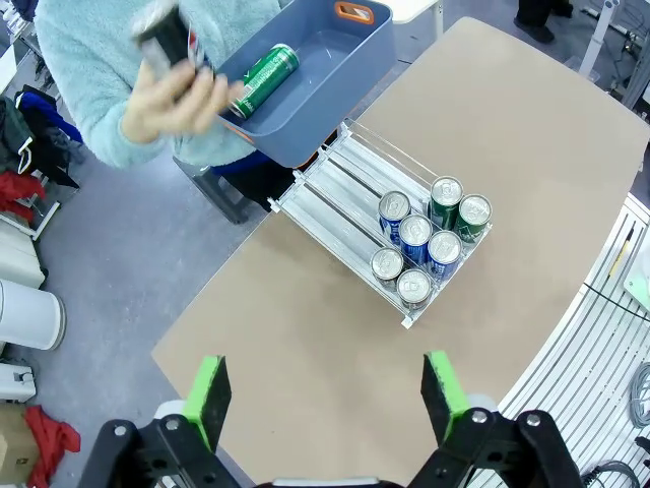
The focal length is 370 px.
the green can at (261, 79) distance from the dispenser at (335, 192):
12 inches.
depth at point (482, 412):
4 inches.
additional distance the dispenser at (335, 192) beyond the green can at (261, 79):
9 inches.
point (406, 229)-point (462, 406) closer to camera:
Point (462, 406).
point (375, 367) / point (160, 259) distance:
63 inches.
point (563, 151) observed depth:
26 inches.
